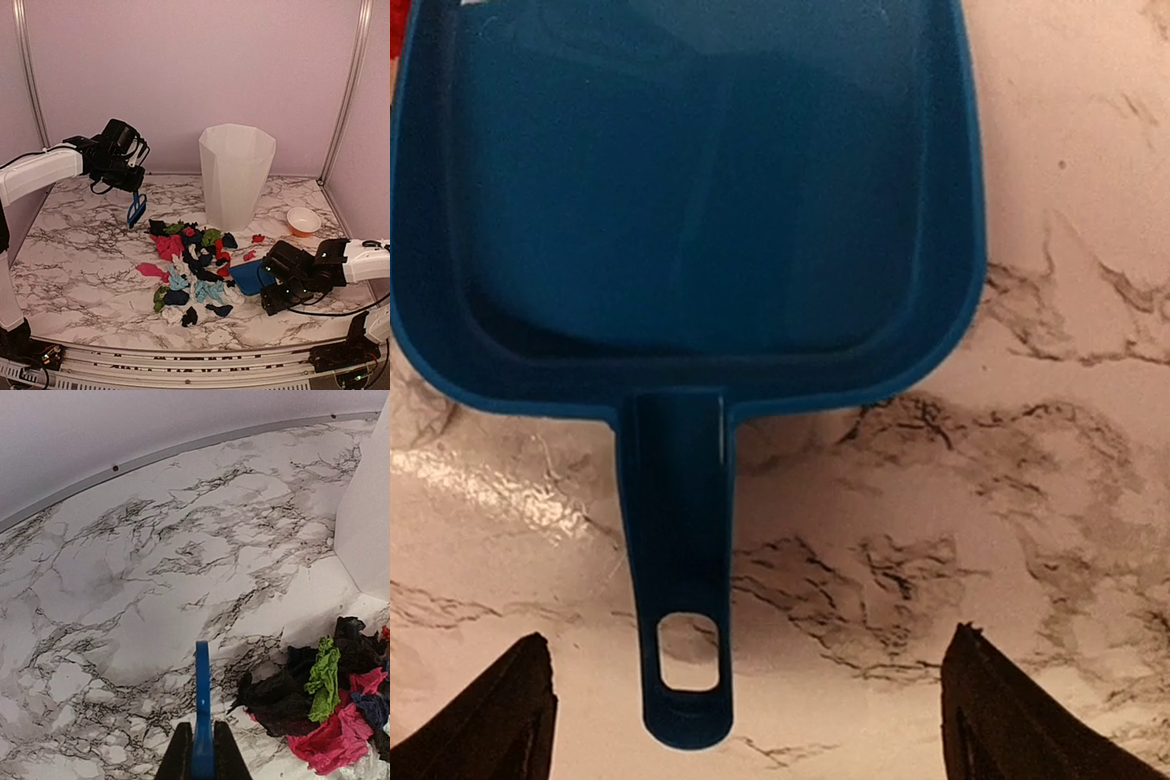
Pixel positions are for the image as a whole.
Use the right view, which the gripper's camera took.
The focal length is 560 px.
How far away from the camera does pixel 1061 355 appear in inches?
4.94

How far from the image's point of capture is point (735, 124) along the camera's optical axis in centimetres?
11.2

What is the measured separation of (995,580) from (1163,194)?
0.373 feet

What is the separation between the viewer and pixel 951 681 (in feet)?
0.288

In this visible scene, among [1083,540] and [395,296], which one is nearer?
[395,296]

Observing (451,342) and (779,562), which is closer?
(451,342)

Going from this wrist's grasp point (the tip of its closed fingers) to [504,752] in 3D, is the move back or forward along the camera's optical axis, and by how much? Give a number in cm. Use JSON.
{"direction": "back", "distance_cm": 3.0}

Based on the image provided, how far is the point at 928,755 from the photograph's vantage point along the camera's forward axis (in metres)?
0.137

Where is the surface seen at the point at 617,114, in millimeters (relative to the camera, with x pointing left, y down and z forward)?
(35, -60, 109)

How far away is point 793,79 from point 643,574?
11.0cm

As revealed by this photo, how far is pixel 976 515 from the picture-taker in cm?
12.8

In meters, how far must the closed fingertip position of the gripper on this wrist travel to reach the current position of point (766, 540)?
0.034

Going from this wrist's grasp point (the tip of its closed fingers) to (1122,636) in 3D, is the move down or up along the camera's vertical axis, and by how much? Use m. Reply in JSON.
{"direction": "down", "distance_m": 0.024}

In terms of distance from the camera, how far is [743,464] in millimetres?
121

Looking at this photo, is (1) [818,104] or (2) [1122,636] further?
(2) [1122,636]

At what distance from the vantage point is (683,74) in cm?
10.9

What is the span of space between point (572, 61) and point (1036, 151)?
11.1cm

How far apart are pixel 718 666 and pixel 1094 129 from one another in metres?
0.160

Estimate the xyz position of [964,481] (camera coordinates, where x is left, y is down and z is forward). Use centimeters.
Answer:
(-4.4, 2.2, 12.7)

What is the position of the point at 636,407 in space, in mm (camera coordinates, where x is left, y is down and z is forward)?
(25, 3, 96)

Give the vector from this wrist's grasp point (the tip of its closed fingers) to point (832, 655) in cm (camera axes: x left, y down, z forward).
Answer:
(-1.9, 1.5, 3.5)

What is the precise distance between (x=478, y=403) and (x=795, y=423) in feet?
0.213

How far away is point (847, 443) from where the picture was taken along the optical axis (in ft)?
0.402

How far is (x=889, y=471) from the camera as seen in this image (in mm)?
124

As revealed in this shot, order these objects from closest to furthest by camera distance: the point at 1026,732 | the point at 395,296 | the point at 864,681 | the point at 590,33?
the point at 1026,732, the point at 395,296, the point at 590,33, the point at 864,681

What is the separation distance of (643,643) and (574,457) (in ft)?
0.143

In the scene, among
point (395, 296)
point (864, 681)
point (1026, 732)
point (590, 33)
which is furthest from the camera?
point (864, 681)
